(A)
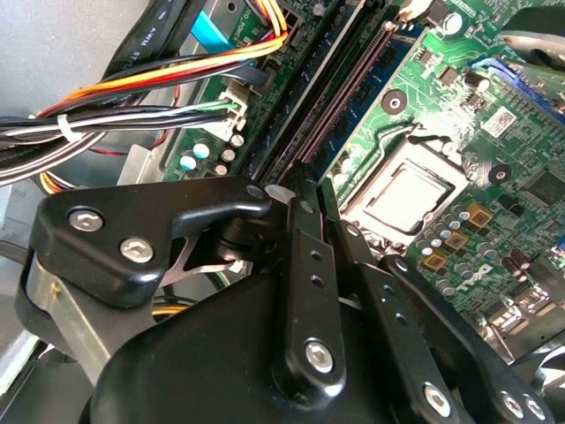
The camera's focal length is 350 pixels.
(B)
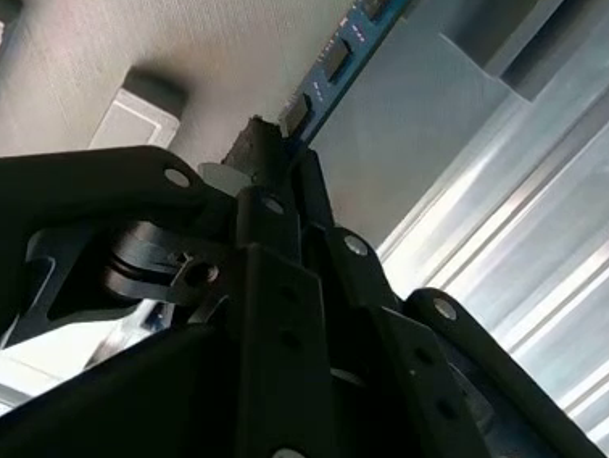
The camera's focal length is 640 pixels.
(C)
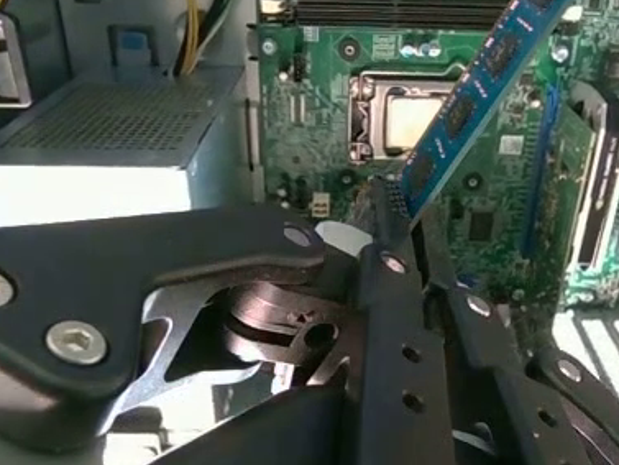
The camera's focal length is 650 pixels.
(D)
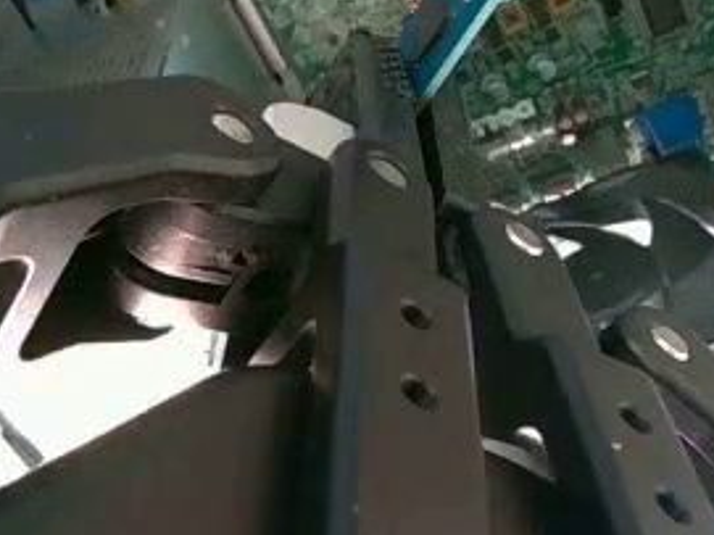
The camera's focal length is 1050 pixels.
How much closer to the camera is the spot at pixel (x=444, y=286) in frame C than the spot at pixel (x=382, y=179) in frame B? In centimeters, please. 5.4 cm.
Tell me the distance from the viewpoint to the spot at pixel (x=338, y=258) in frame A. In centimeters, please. 12.0 cm.
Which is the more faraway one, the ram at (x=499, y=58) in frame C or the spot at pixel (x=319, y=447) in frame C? The ram at (x=499, y=58) in frame C.
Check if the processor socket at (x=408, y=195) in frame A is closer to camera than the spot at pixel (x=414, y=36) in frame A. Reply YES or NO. NO.
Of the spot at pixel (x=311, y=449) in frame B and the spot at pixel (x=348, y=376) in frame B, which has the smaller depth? The spot at pixel (x=311, y=449) in frame B.
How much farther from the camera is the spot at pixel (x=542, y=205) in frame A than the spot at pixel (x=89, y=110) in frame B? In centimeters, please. 3.2 cm.
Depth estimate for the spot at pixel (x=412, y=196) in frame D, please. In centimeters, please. 12.4 cm.
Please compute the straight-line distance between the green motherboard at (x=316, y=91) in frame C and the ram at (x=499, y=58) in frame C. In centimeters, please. 21.9 cm.
